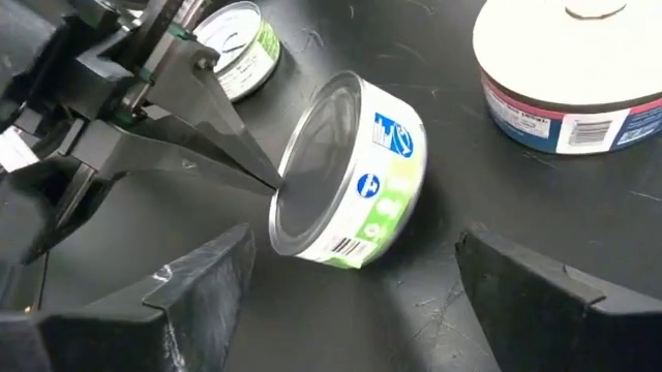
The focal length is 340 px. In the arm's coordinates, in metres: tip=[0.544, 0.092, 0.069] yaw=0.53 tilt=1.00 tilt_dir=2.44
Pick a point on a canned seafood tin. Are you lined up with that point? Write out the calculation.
Canned seafood tin: pixel (347, 171)
Spot straight below the gripper: (415, 286)
Offset right in the picture ≈ -0.003 m
Offset up in the picture ≈ 0.027 m
Picture right, in the arm's axes = (cos(yaw), sin(yaw)) = (cos(0.53), sin(0.53)) = (0.863, 0.506)
Picture up, in the arm's axes = (-sin(yaw), cos(yaw)) = (-0.506, 0.863)
Move = offset right × picture right + offset up × picture up = -0.003 × (0.863, 0.506) + 0.027 × (-0.506, 0.863) = (-0.016, 0.022) m
Target = tip + move = (0.544, 0.092) + (-0.016, 0.022) = (0.528, 0.114) m
Distance to move = √((-0.016)² + 0.022²) = 0.027 m
Lined up (within 0.02 m)? 0.027 ≥ 0.02, so no
